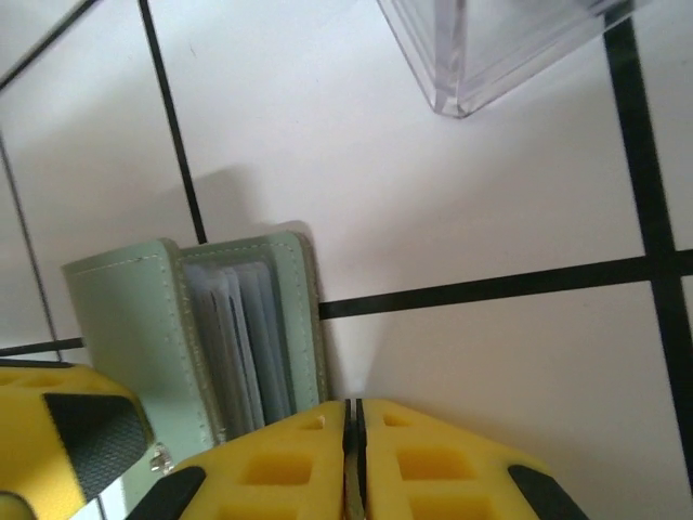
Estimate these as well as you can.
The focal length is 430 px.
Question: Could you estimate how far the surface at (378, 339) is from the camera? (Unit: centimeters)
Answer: I'd estimate 9.4 cm.

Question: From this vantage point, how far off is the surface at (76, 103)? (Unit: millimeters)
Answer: Around 136 mm.

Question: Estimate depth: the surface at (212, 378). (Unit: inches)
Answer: The surface at (212, 378) sits about 3.6 in away.

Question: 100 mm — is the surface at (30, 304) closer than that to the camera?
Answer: No.

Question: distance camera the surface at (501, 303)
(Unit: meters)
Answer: I'd say 0.079 m.

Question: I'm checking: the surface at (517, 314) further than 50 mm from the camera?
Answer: Yes.

